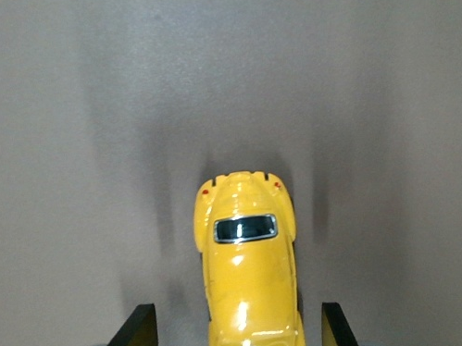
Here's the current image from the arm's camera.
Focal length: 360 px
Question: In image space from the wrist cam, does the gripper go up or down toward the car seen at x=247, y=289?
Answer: Direction: up.

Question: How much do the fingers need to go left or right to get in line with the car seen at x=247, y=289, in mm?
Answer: 4 millimeters right, more or less.

